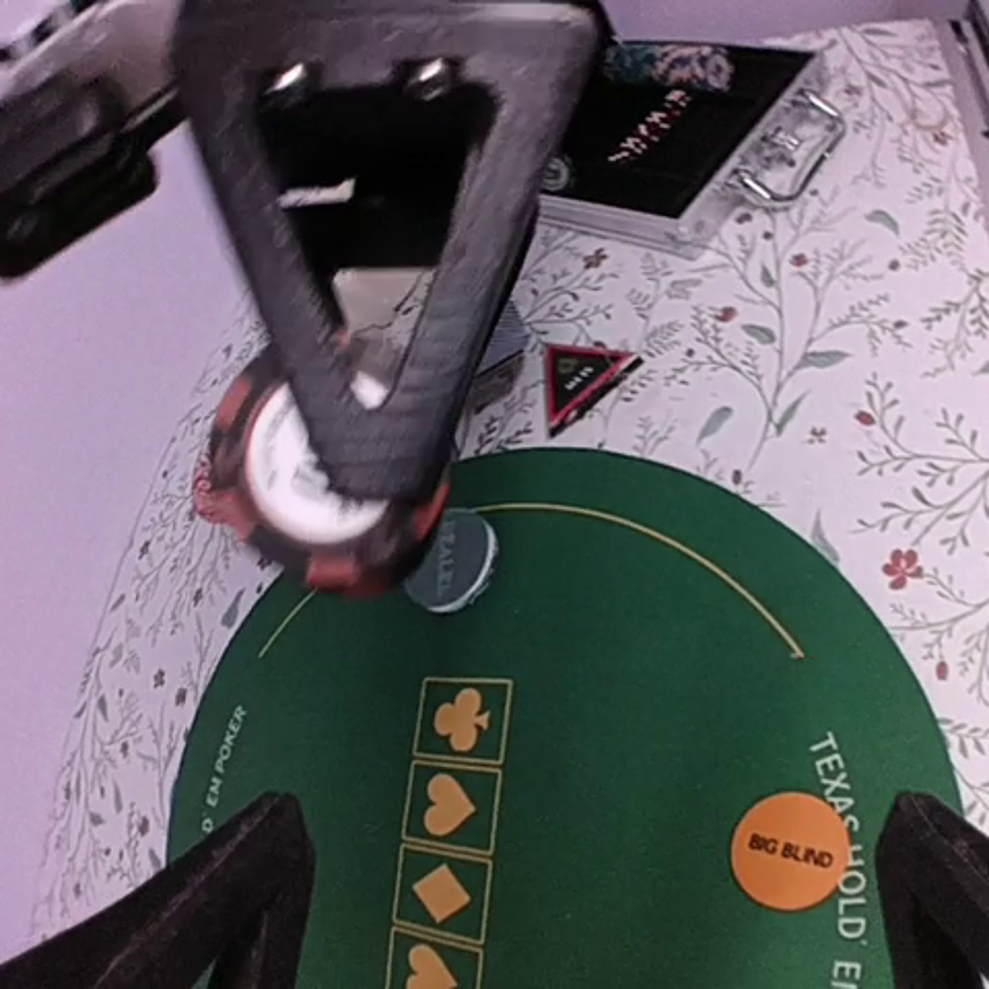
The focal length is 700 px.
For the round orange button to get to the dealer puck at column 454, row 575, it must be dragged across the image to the left.
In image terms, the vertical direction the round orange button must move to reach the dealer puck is up.
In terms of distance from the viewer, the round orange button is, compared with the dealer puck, closer.
